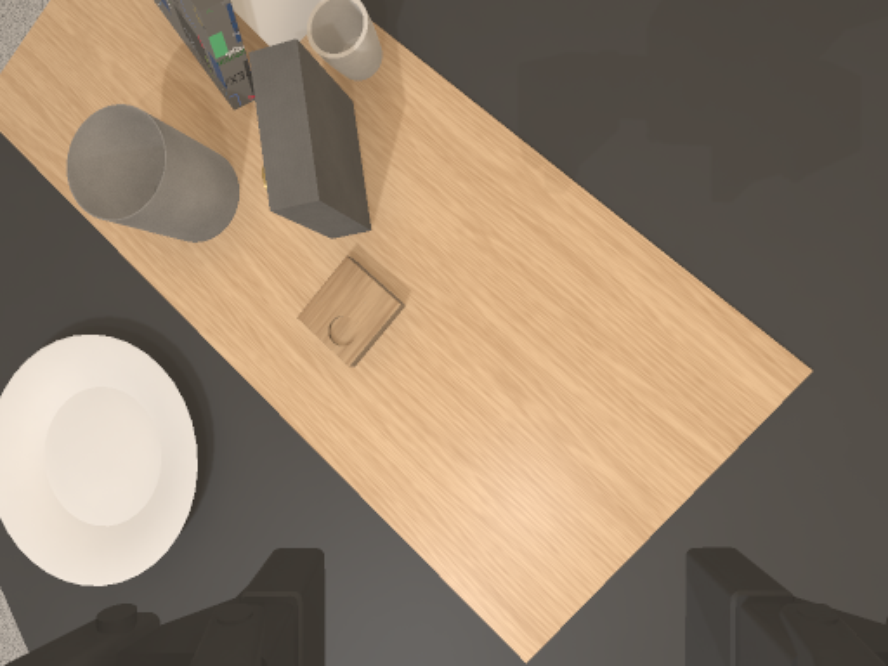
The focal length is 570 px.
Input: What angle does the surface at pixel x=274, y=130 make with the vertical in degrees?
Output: 90
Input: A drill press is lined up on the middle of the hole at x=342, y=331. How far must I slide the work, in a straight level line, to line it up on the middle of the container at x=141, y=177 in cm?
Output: 17
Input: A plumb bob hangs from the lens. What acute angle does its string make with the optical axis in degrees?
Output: 13
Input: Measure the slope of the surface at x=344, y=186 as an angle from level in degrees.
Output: 90
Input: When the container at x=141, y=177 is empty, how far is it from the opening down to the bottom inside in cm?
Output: 8
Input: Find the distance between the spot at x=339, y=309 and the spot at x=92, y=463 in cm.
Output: 26
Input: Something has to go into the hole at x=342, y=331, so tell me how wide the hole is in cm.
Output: 2
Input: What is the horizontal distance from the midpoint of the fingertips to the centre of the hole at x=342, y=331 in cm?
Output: 17
